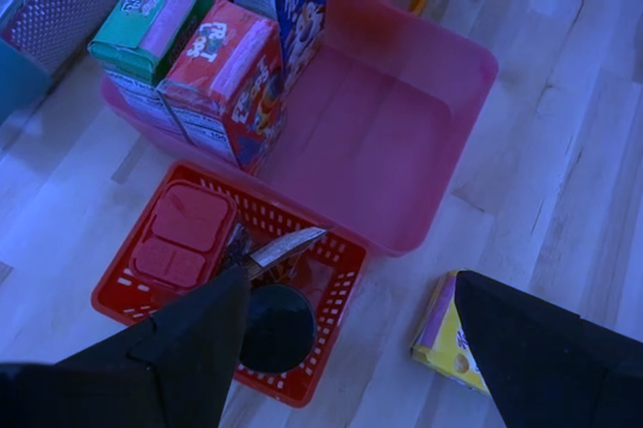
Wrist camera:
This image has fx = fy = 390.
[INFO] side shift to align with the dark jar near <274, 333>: 0.03 metres to the left
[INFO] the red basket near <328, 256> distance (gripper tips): 0.19 metres
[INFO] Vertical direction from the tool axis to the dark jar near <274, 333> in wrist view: down
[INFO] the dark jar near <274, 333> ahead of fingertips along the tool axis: 0.06 metres
